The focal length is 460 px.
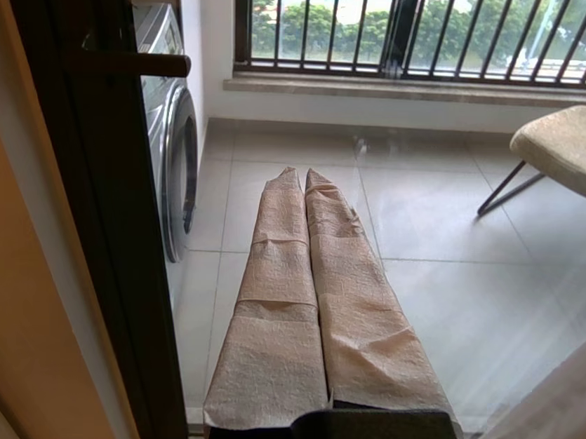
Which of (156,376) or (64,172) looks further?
(156,376)

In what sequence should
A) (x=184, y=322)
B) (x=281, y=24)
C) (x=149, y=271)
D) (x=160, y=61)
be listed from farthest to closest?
(x=281, y=24) > (x=184, y=322) > (x=149, y=271) > (x=160, y=61)

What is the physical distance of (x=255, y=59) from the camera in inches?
80.46

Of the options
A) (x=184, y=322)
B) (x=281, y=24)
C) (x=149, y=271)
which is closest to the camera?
(x=149, y=271)

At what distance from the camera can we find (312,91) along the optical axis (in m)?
2.05

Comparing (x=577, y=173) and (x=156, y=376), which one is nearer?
(x=156, y=376)

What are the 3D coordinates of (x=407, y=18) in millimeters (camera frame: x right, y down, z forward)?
(490, -863, 1971)

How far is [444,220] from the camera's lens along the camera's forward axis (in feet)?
5.99

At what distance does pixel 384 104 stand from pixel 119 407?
1720 mm

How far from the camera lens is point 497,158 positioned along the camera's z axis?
2.12 meters

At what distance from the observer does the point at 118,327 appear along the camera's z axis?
74.7 centimetres

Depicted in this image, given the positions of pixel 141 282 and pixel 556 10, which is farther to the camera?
pixel 556 10

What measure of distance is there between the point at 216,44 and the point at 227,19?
0.359 feet

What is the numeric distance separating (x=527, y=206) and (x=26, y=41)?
1936mm

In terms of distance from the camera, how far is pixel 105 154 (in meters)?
0.54

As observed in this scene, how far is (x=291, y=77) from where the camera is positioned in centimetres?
205.3

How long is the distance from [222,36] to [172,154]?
1046mm

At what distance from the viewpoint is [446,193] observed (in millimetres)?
1938

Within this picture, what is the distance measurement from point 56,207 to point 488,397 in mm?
1266

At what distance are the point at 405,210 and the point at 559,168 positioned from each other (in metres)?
0.54

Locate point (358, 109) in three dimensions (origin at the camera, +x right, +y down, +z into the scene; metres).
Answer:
(0.300, -0.509, 2.122)

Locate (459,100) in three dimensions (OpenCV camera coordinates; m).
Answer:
(0.758, -0.543, 2.120)

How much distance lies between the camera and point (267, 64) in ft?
6.74
